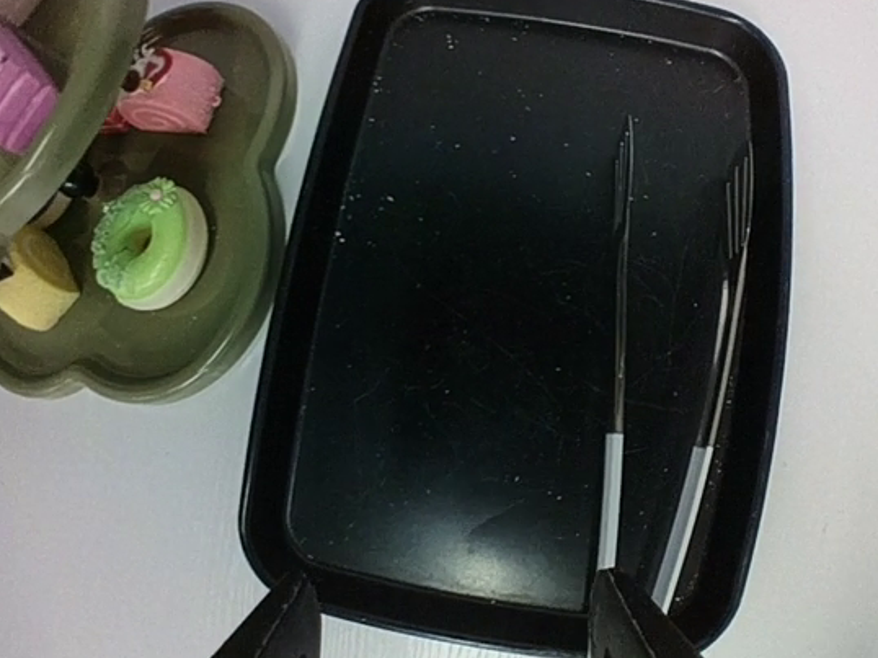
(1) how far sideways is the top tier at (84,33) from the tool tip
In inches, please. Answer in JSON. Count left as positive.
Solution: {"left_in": 5.2}
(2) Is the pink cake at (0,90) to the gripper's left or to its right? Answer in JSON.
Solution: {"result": "left"}
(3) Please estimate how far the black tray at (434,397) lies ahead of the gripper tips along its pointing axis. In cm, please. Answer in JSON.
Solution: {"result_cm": 16.1}
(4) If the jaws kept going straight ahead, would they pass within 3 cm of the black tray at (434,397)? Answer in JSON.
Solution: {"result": false}
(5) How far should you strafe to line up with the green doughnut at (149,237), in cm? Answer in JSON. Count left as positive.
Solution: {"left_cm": 16.2}
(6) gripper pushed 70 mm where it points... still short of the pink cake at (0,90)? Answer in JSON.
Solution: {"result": true}
